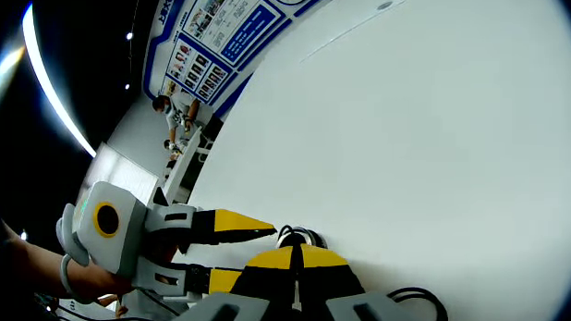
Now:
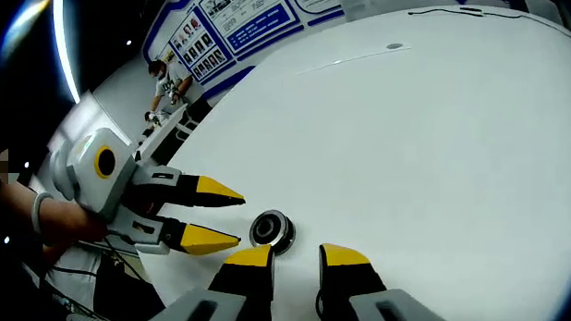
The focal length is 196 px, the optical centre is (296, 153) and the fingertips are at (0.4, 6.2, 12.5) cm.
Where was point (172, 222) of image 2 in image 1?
[195, 269]
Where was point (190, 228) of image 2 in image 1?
[216, 272]
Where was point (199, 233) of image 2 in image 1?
[226, 277]
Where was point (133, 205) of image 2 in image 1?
[153, 255]
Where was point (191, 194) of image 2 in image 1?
[211, 234]
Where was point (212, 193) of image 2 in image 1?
[232, 230]
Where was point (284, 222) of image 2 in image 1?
[309, 241]
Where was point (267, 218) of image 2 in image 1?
[290, 239]
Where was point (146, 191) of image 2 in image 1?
[163, 235]
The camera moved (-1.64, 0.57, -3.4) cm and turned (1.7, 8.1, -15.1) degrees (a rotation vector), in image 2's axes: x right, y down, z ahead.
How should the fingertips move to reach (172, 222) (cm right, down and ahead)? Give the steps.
In image 1: (195, 269)
Lens distortion: too large to triangulate
Depth by eye ≈ 13.5 cm
Right of the camera ≈ -10.5 cm
Down from the camera ≈ 5.8 cm
Offset = (right, down, depth) − fingertips = (-10.5, 5.8, 13.5) − (0.4, 6.2, 12.5) = (-10.9, -0.4, 1.0) cm
If I closed now, would that point be between the fingertips? no
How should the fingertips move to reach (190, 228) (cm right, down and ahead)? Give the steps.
In image 1: (216, 272)
Lens distortion: too large to triangulate
Depth by eye ≈ 13.6 cm
Right of the camera ≈ -8.7 cm
Down from the camera ≈ 6.1 cm
Offset = (right, down, depth) − fingertips = (-8.7, 6.1, 13.6) − (0.4, 6.2, 12.5) = (-9.1, -0.1, 1.1) cm
If I closed now, would that point be between the fingertips? no
